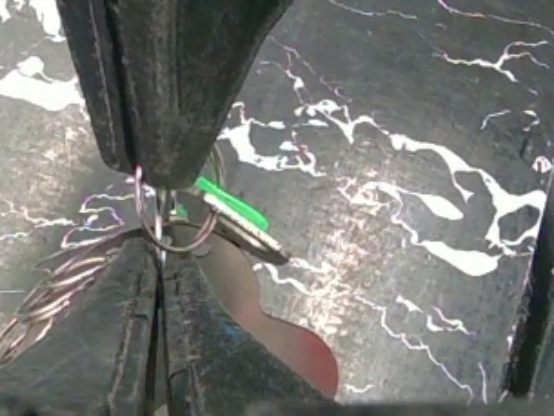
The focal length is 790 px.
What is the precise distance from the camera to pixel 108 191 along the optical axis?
0.847 feet

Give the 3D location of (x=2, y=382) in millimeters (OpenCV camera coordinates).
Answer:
(-29, 18, 80)

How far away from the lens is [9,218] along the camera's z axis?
24.9cm

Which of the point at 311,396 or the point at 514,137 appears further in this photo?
the point at 514,137

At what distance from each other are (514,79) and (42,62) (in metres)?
0.173

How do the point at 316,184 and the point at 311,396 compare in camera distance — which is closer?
the point at 311,396

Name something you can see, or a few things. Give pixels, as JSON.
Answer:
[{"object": "green key", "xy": [233, 206]}]

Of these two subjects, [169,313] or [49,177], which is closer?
[169,313]

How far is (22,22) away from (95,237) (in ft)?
0.271

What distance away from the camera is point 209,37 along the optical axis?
0.112m

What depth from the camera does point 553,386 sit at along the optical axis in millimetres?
277

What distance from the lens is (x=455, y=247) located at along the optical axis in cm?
27.9

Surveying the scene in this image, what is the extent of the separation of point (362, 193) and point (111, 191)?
3.39 inches

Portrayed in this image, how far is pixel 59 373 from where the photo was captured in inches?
3.21

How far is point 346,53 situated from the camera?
0.291 metres

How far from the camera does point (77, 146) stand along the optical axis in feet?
0.852

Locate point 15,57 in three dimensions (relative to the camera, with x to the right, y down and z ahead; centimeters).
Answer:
(-9.2, -5.3, 26.4)

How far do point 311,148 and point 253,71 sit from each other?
3.4 cm
